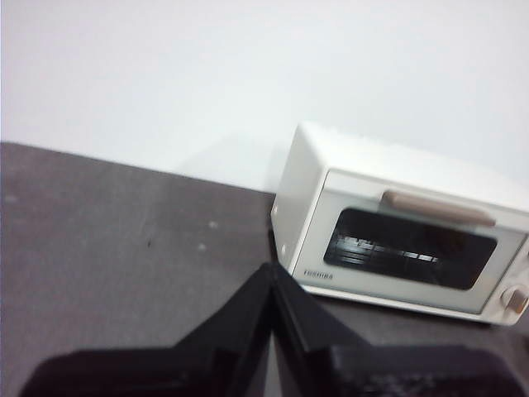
> How far is the oven located at column 397, row 240 in front of your fingers, counting only the direction they point in centimetres? Round it. Say it as you would aloud.
thirty-three centimetres
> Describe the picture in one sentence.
A white Toshiba toaster oven sits on a dark surface against a pale wall, with dark gripper fingers at the bottom of the view.
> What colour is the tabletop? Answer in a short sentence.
The tabletop is dark grey.
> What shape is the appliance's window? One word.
Rectangular
